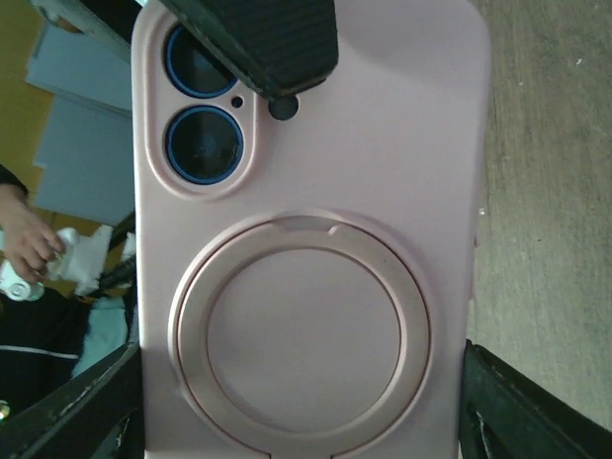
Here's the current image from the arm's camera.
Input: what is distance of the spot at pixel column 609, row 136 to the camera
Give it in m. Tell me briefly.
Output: Close to 0.186 metres.
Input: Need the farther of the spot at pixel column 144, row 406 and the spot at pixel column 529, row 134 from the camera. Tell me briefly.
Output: The spot at pixel column 529, row 134 is the farther one.
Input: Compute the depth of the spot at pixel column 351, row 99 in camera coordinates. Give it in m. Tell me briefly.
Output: I'd say 0.081 metres.
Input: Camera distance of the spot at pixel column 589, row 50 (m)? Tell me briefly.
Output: The camera is 0.203 metres from the spot at pixel column 589, row 50.
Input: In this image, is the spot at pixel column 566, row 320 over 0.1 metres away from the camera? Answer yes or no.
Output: yes
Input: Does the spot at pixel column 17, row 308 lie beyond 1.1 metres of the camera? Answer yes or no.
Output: no
